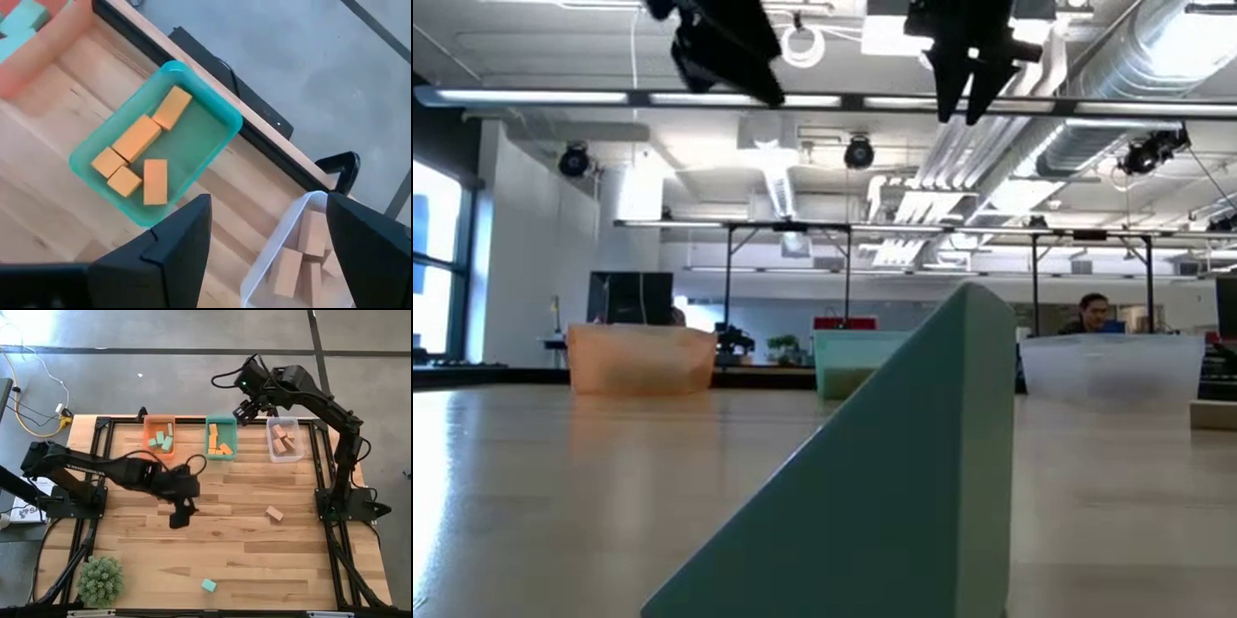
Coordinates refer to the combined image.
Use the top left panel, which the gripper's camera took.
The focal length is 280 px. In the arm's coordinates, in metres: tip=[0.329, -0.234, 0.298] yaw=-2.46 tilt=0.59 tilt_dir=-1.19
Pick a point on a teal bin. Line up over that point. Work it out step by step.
Teal bin: pixel (154, 156)
Spot straight below the gripper: (210, 211)
Error right in the image: about -0.083 m
Error up in the image: about 0.076 m
Image right, in the arm's axes = (cos(yaw), sin(yaw)) = (cos(-2.46), sin(-2.46)) = (-0.777, -0.630)
Image up, in the arm's axes = (-sin(yaw), cos(yaw)) = (0.630, -0.777)
Move = error right * image right + error up * image up = -0.083 * (-0.777, -0.630) + 0.076 * (0.630, -0.777) = (0.112, -0.007) m
Target = tip + move = (0.329, -0.234) + (0.112, -0.007) = (0.441, -0.241) m
Length of the move = sqrt(0.112^2 + (-0.007)^2) = 0.112 m
Already lined up (within 0.02 m)? 0.112 >= 0.02, so no
